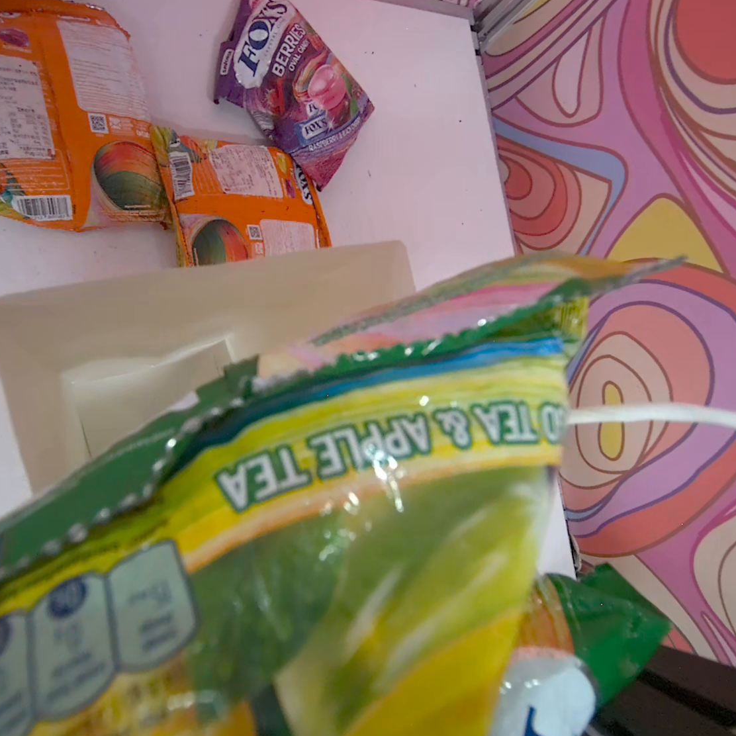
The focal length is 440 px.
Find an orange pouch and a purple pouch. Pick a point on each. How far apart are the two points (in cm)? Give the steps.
Orange pouch: pixel (57, 111), depth ≈ 30.2 cm
Purple pouch: pixel (292, 85), depth ≈ 39.1 cm
Gap in the image plane ≈ 17.2 cm
Depth gap = 39.1 - 30.2 = 8.9 cm
Total distance = sqrt(gap in the image plane^2 + depth gap^2) = sqrt(17.2^2 + 8.9^2) = 19.4 cm
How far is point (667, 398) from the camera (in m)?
0.504
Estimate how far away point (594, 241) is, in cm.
54.4
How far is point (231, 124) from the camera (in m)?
0.405
